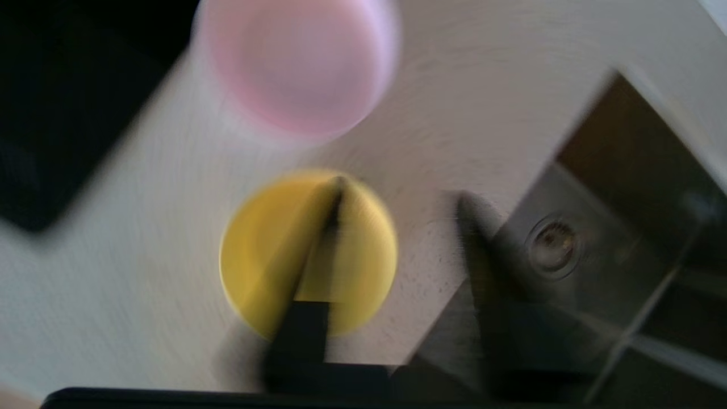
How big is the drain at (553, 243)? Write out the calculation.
Physical size ≈ 10.4 cm
Opposite edges: (553, 218), (553, 279)
Size in the image = 279 - 218 = 61 px
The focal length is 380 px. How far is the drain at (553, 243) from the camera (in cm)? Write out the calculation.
Distance from the camera = focal length * physical size / size in the image = 380 * 10.4 / 61 = 64.8 cm
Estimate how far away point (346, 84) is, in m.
0.28
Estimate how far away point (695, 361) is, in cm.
59.1
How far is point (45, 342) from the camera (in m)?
0.26
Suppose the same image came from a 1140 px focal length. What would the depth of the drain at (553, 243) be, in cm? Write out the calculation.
Distance from the camera = focal length * physical size / size in the image = 1140 * 10.4 / 61 = 194.4 cm
